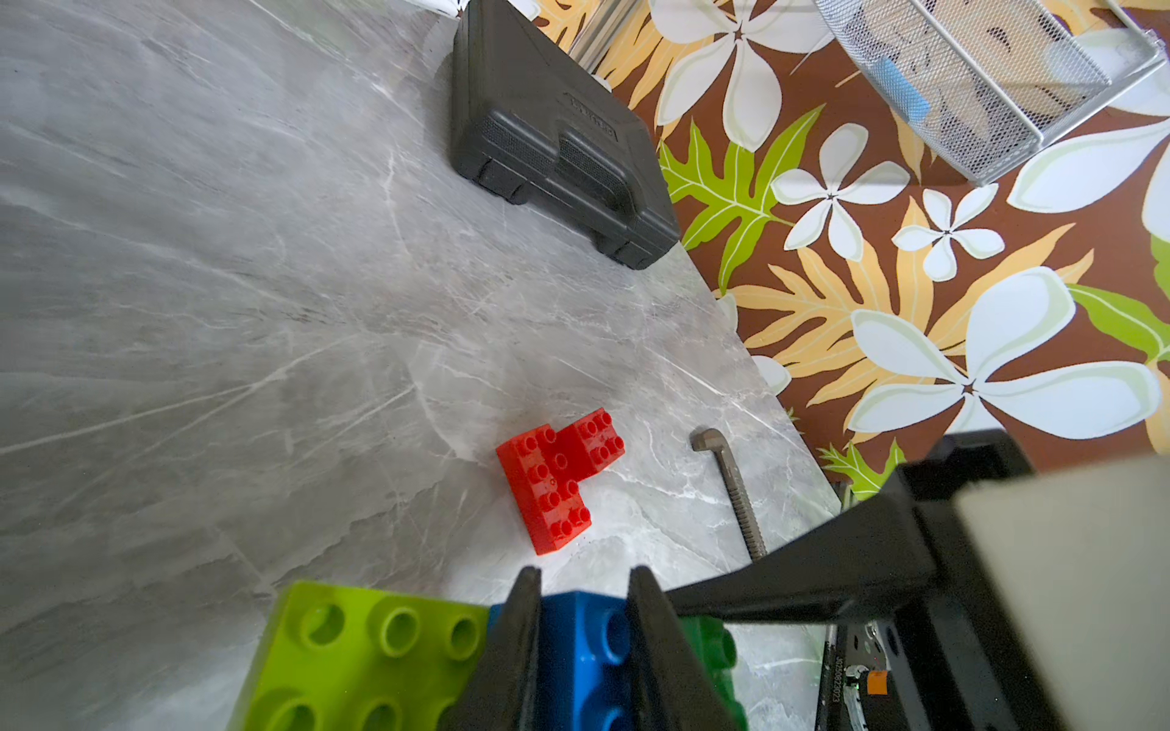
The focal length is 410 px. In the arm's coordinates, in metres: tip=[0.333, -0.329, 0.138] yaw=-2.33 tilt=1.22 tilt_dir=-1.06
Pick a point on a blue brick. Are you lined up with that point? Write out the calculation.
Blue brick: pixel (586, 652)
Spot straight below the gripper: (582, 593)
Error right in the picture ≈ -0.006 m
Error up in the picture ≈ -0.011 m
Picture right, in the arm's axes = (cos(yaw), sin(yaw)) = (cos(-2.33), sin(-2.33)) = (-0.688, -0.725)
Picture up, in the arm's axes = (-sin(yaw), cos(yaw)) = (0.725, -0.688)
Move = error right × picture right + error up × picture up = -0.006 × (-0.688, -0.725) + (-0.011) × (0.725, -0.688) = (-0.004, 0.012) m
Goal = tip + move = (0.333, -0.329) + (-0.004, 0.012) = (0.329, -0.317) m
Distance to move = √((-0.004)² + 0.012²) = 0.013 m
Lined up (within 0.02 m)? 0.013 < 0.02, so yes
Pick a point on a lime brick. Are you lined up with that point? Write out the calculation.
Lime brick: pixel (355, 646)
Spot straight below the gripper: (582, 593)
Error right in the picture ≈ -0.043 m
Error up in the picture ≈ -0.010 m
Picture right, in the arm's axes = (cos(yaw), sin(yaw)) = (cos(-2.33), sin(-2.33)) = (-0.688, -0.725)
Picture up, in the arm's axes = (-sin(yaw), cos(yaw)) = (0.725, -0.688)
Move = error right × picture right + error up × picture up = -0.043 × (-0.688, -0.725) + (-0.010) × (0.725, -0.688) = (0.022, 0.038) m
Goal = tip + move = (0.333, -0.329) + (0.022, 0.038) = (0.355, -0.291) m
Distance to move = √(0.022² + 0.038²) = 0.044 m
Lined up (within 0.02 m)? 0.044 ≥ 0.02, so no
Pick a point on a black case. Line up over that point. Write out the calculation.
Black case: pixel (551, 145)
Spot straight below the gripper: (582, 593)
Error right in the picture ≈ 0.016 m (as if seen from straight overhead; perspective puts the point's pixel left of the landing spot)
Error up in the picture ≈ 0.304 m
Picture right, in the arm's axes = (cos(yaw), sin(yaw)) = (cos(-2.33), sin(-2.33)) = (-0.688, -0.725)
Picture up, in the arm's axes = (-sin(yaw), cos(yaw)) = (0.725, -0.688)
Move = error right × picture right + error up × picture up = 0.016 × (-0.688, -0.725) + 0.304 × (0.725, -0.688) = (0.209, -0.221) m
Goal = tip + move = (0.333, -0.329) + (0.209, -0.221) = (0.542, -0.550) m
Distance to move = √(0.209² + (-0.221)²) = 0.304 m
Lined up to begin with (within 0.02 m)? 0.304 ≥ 0.02, so no
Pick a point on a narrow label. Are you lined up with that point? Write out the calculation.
Narrow label: pixel (836, 679)
Spot straight below the gripper: (582, 593)
Error right in the picture ≈ 0.399 m
Error up in the picture ≈ -0.010 m
Picture right, in the arm's axes = (cos(yaw), sin(yaw)) = (cos(-2.33), sin(-2.33)) = (-0.688, -0.725)
Picture up, in the arm's axes = (-sin(yaw), cos(yaw)) = (0.725, -0.688)
Move = error right × picture right + error up × picture up = 0.399 × (-0.688, -0.725) + (-0.010) × (0.725, -0.688) = (-0.282, -0.282) m
Goal = tip + move = (0.333, -0.329) + (-0.282, -0.282) = (0.051, -0.611) m
Distance to move = √((-0.282)² + (-0.282)²) = 0.399 m
Lined up (within 0.02 m)? 0.399 ≥ 0.02, so no
